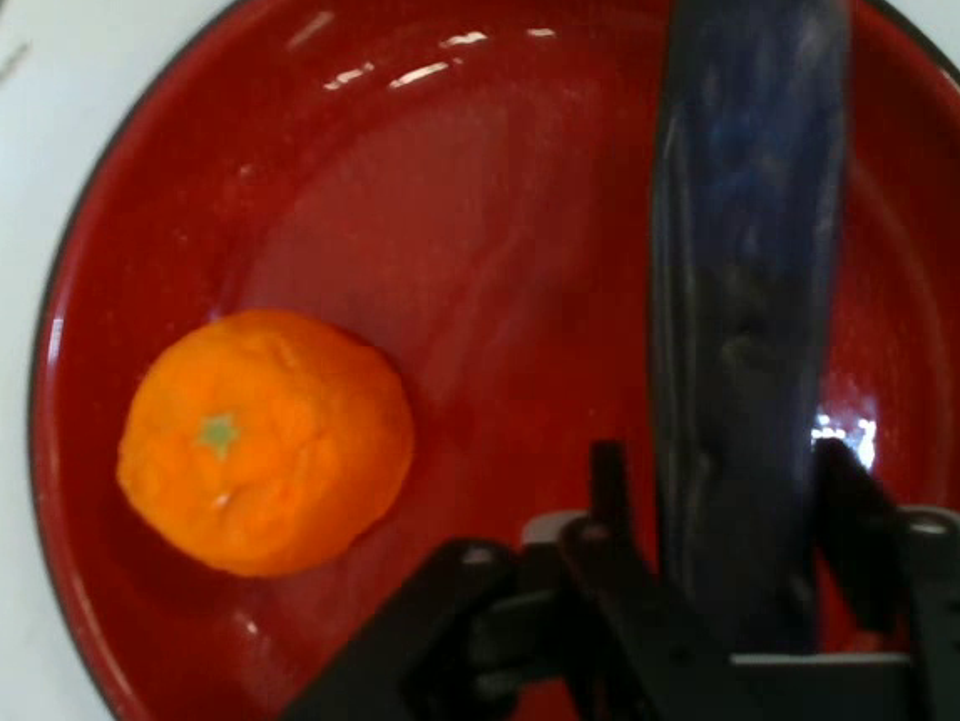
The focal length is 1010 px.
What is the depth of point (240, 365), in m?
0.220
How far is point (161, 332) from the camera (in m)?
0.261
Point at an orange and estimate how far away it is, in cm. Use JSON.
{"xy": [265, 439], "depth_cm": 21.6}
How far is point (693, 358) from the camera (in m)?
0.171
